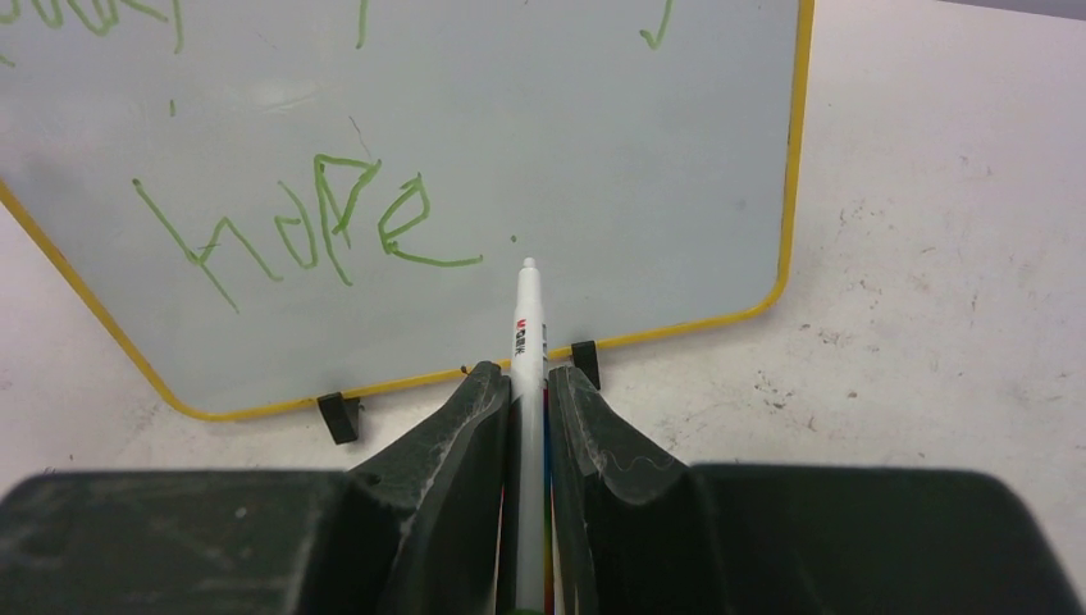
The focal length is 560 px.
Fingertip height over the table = 0.170 m
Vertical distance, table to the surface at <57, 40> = 0.199 m
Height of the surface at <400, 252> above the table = 0.095 m
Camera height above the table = 0.309 m
